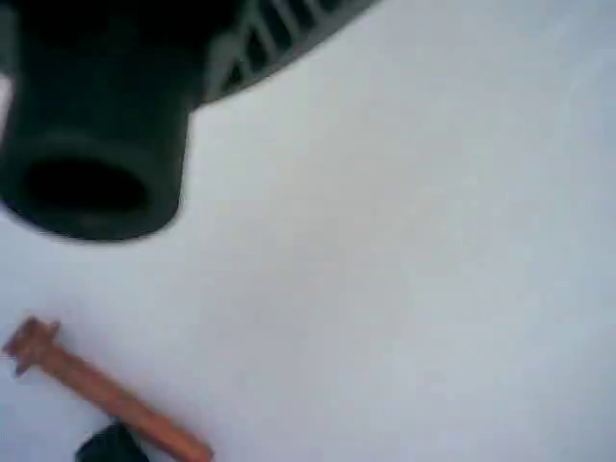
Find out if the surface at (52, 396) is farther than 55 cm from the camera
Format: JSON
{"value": false}
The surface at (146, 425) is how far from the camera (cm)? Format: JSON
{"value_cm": 25.9}
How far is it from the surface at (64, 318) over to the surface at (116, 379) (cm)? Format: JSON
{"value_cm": 5.2}
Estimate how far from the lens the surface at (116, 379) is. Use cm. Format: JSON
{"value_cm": 26.9}
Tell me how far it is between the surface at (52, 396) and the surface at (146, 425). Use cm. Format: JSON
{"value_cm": 6.1}
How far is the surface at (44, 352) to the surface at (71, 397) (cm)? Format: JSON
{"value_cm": 3.2}
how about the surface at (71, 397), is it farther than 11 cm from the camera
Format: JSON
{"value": true}
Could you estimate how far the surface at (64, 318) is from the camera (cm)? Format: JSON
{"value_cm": 27.5}
